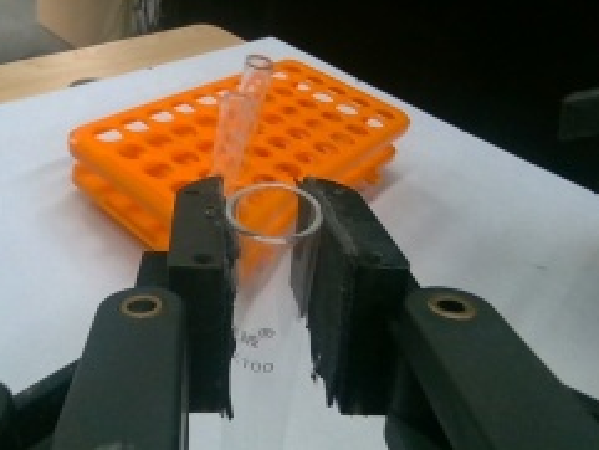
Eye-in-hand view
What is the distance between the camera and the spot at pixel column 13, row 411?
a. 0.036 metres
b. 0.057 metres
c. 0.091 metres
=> b
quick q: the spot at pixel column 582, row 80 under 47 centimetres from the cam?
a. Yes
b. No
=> b
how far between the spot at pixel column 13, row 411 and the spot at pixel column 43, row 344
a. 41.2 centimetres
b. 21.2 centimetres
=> b
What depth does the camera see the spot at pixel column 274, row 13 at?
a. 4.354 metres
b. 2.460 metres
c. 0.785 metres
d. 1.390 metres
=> d
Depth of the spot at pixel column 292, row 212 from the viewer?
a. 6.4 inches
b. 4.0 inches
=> b
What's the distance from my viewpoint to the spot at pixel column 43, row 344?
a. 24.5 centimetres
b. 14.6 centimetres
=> a
